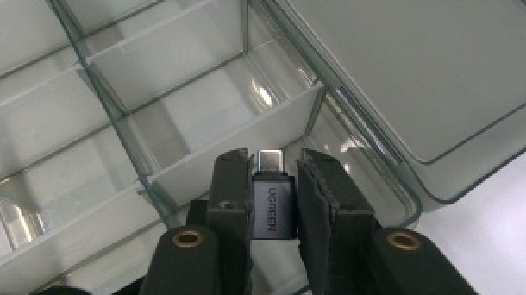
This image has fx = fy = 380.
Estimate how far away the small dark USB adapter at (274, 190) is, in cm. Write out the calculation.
Real size: about 2.3 cm
Opposite edges: (274, 150), (274, 238)
Size in pixels = 238 - 150 = 88 px
Distance = focal length * real size / size in pixels = 380 * 2.3 / 88 = 9.9 cm
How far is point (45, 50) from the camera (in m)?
0.171
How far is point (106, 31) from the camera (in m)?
0.178
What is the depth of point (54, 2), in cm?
14.2
